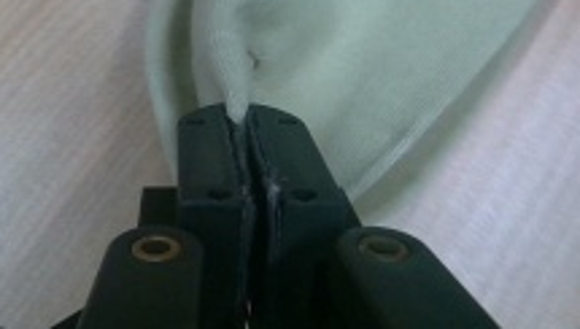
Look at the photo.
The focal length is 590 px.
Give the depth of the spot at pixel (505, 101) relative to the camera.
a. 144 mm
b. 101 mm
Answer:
a. 144 mm
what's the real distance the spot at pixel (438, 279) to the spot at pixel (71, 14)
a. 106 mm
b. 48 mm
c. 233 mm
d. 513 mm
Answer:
a. 106 mm
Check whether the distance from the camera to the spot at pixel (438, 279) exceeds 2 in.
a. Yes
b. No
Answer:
a. Yes
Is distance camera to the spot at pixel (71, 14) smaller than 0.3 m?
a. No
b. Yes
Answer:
b. Yes
